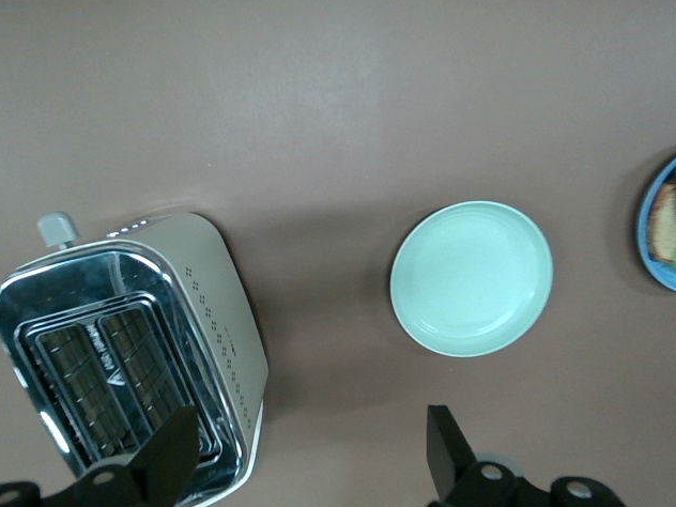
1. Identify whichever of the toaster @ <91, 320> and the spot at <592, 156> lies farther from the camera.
the spot at <592, 156>
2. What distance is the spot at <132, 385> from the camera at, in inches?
13.4 in
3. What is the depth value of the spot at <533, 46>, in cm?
45.7 cm
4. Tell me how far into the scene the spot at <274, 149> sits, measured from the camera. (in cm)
47.4 cm
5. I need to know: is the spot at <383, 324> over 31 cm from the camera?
yes
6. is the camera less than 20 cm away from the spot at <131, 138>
no
